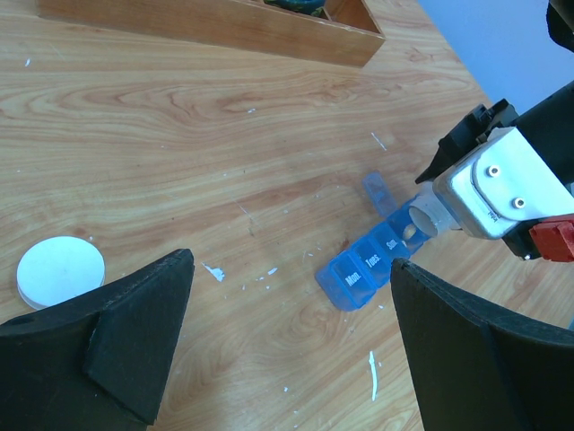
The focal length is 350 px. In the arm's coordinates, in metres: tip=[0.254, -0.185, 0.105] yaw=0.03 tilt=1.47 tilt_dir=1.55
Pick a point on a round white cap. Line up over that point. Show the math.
Round white cap: pixel (60, 268)
Where the gripper would land: (222, 320)
Gap right in the picture ≈ -0.093 m
Gap up in the picture ≈ 0.008 m
Picture right, in the arm's axes = (cos(yaw), sin(yaw)) = (cos(0.03), sin(0.03)) = (1.000, 0.030)
Picture up, in the arm's axes = (-sin(yaw), cos(yaw)) = (-0.030, 1.000)
Move = gap right × picture right + gap up × picture up = -0.093 × (1.000, 0.030) + 0.008 × (-0.030, 1.000) = (-0.093, 0.005) m
New position = tip + move = (0.254, -0.185) + (-0.093, 0.005) = (0.161, -0.180) m
Length of the move = √((-0.093)² + 0.005²) = 0.093 m
Lined up to begin with (within 0.02 m)? 0.093 ≥ 0.02, so no
